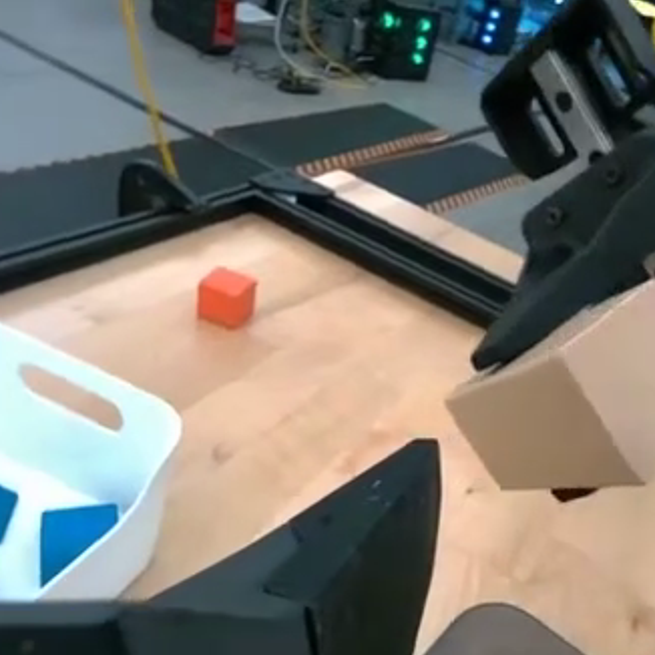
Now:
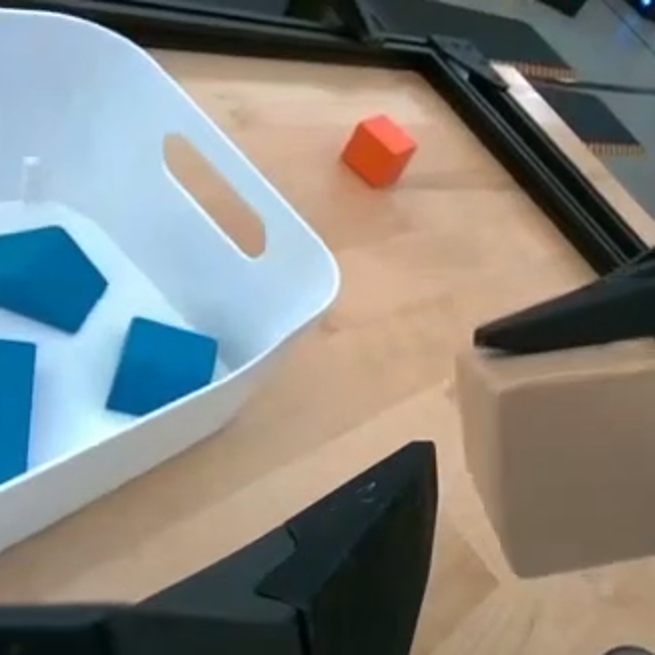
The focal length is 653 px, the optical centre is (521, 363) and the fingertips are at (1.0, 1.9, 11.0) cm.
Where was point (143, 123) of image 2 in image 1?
out of view
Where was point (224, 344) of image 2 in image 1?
[121, 504]
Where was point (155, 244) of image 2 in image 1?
[44, 448]
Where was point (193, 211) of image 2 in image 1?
[62, 415]
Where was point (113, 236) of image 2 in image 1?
[10, 455]
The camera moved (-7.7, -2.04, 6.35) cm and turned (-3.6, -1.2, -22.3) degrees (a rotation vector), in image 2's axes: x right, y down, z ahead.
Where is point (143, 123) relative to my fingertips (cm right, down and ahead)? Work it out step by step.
Same point in image 1: out of view, so can't triangulate
Depth by eye: about 23.8 cm
Right of the camera: about -13.9 cm
Down from the camera: about -8.9 cm
From the fingertips = (right, down, depth) - fingertips = (-13.9, -8.9, 23.8) - (1.0, 1.9, 11.0) = (-14.9, -10.8, 12.8) cm
Between the fingers? no
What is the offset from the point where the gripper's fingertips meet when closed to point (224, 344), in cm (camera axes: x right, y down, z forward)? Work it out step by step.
Same point in image 1: (121, 504)
Lens distortion: small
With the camera's turn undone = (121, 504) rotated by (3.6, 1.2, 22.3) degrees = (126, 305)
Parallax in x = 126 - 224 = -98 px
Pixels from centre = 126 - 521 = -395 px
Depth = (focal length * move right - pixels from centre * move ahead) / parallax = (653 * (-7.7) - (-395) * 6.35) / (-98) = (-5028.1 - (-2508.25)) / (-98) = -2519.85 / (-98) = 25.7 cm
Right of the camera = (x - centre x) * depth / focal length = (224 - 521) * 25.7 / 653 = -11.7 cm
Down from the camera = (y - centre y) * depth / focal length = (344 - 363) * 25.7 / 653 = -0.7 cm
From the fingertips = (right, down, depth) - fingertips = (-11.7, -0.7, 25.7) - (1.0, 1.9, 11.0) = (-12.7, -2.6, 14.7) cm
Between the fingers? no
